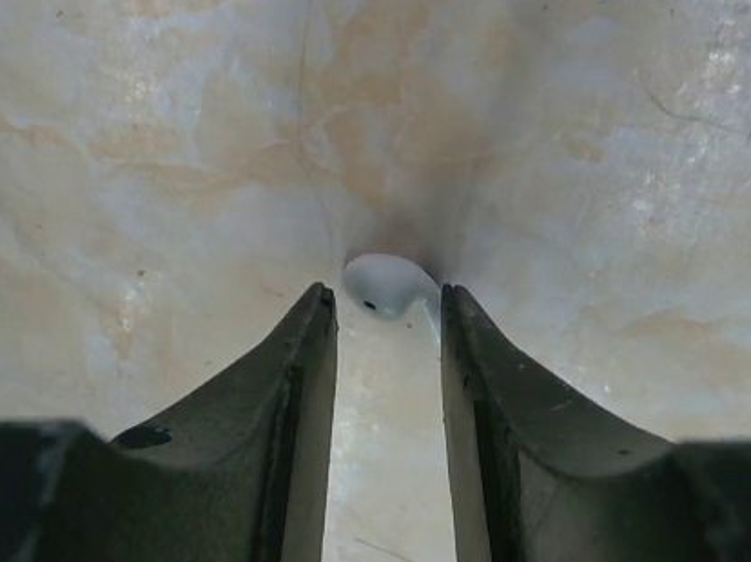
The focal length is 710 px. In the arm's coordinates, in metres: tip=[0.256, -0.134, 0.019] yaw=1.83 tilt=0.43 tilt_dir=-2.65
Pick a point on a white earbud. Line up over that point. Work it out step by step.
White earbud: at (385, 283)
Going straight down, the gripper lands at: (393, 285)
Error right in the image ≈ -0.002 m
Error up in the image ≈ 0.001 m
Image right, in the arm's axes = (cos(yaw), sin(yaw)) = (cos(1.83), sin(1.83)) = (-0.256, 0.967)
Image up, in the arm's axes = (-sin(yaw), cos(yaw)) = (-0.967, -0.256)
Move = error right × image right + error up × image up = -0.002 × (-0.256, 0.967) + 0.001 × (-0.967, -0.256) = (0.000, -0.002) m
Goal = tip + move = (0.256, -0.134) + (0.000, -0.002) = (0.256, -0.136) m
Length of the move = √(0.000² + (-0.002)²) = 0.002 m
Already lined up (within 0.02 m)? 0.002 < 0.02, so yes
